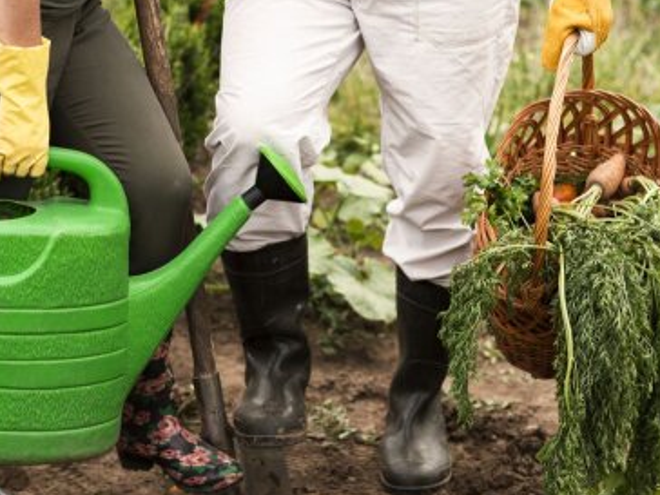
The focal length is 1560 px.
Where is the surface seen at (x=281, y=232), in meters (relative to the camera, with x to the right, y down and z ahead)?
(-0.09, -0.03, 3.04)

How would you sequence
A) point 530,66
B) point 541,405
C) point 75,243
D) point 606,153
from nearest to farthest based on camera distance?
point 75,243 → point 606,153 → point 541,405 → point 530,66

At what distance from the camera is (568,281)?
258 centimetres

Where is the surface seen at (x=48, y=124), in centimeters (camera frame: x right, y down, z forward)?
(-46, -20, 257)

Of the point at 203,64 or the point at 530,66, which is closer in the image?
the point at 203,64

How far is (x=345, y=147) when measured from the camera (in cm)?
457

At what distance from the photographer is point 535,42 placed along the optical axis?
17.7ft

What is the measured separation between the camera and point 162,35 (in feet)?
9.74

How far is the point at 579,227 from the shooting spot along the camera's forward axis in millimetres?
2633

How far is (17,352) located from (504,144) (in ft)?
3.16

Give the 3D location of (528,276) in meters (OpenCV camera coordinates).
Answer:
(0.34, 0.05, 2.65)

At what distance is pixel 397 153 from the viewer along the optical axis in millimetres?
3002

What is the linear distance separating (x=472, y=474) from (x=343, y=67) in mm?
901

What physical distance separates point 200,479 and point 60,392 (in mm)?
465

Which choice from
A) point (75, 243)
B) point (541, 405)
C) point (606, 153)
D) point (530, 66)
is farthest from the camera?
point (530, 66)

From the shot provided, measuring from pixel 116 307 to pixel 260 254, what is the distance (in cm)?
52

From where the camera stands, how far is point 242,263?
3.06 meters

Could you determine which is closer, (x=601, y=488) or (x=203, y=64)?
(x=601, y=488)

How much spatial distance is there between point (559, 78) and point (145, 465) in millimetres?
1091

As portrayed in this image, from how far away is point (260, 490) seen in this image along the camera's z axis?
307cm

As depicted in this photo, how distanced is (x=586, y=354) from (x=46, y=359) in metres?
0.88

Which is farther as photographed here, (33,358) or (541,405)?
(541,405)

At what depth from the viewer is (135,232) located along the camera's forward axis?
275 centimetres
